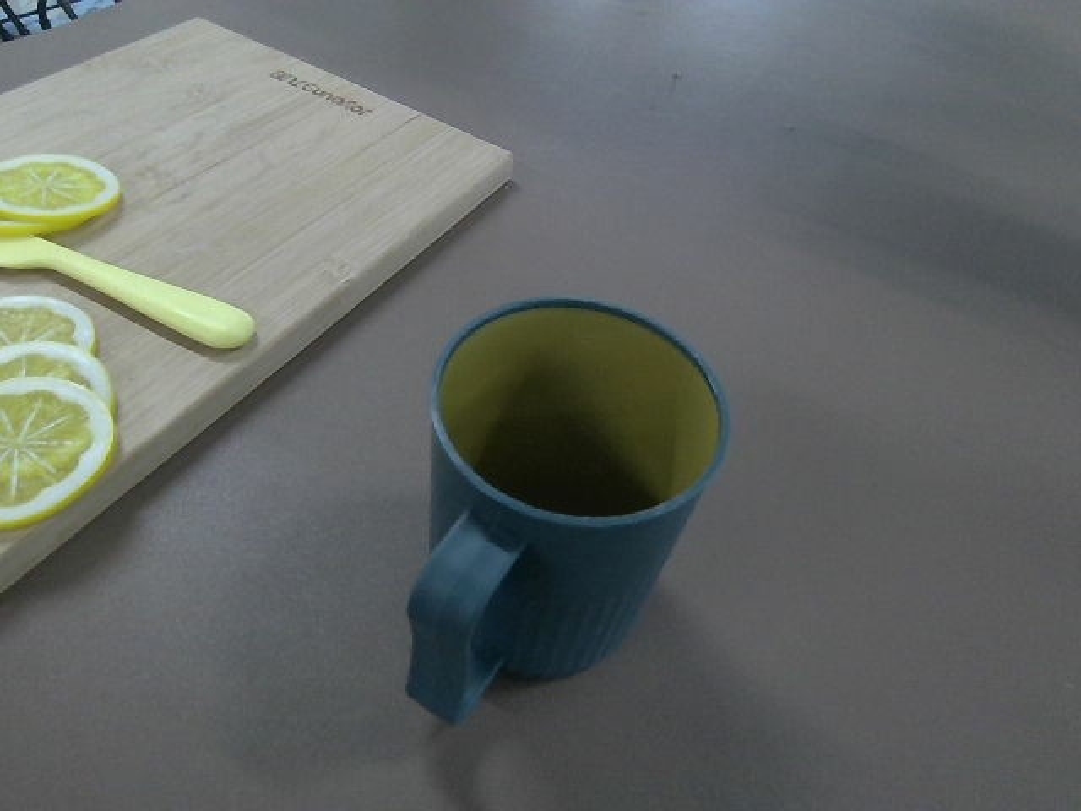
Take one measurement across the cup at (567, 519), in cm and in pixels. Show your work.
True size ≈ 11.9 cm
Opposite edges: (550, 677), (592, 301)
Apparent size = √((592 - 550)² + (677 - 301)²) = 378 px
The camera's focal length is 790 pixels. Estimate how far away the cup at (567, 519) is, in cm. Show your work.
Depth = focal length · true size / apparent size = 790 · 11.9 / 378 = 24.9 cm
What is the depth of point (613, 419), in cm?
26.2
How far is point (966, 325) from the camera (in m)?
0.418
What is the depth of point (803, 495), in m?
0.324
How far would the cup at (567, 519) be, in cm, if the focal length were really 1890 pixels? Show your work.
Depth = focal length · true size / apparent size = 1890 · 11.9 / 378 = 59.5 cm
